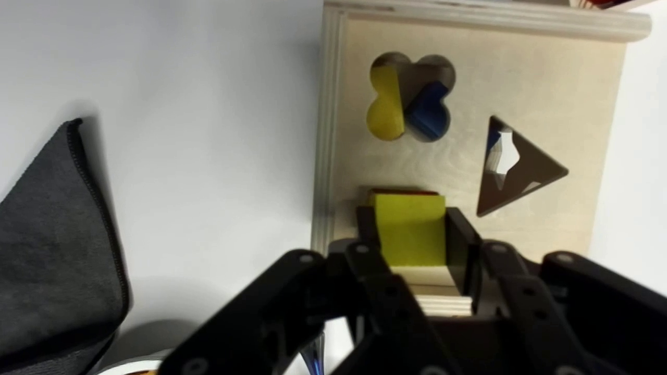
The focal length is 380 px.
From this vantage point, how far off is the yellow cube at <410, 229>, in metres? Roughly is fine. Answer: 0.16 metres.
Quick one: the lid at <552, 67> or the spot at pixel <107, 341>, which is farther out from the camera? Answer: The spot at pixel <107, 341>.
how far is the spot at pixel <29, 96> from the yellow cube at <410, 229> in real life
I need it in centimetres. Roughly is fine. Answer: 30 centimetres.
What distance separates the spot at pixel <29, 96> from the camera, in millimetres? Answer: 283 millimetres.
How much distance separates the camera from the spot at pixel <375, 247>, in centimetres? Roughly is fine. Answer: 13 centimetres.
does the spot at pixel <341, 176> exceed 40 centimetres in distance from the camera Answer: No.
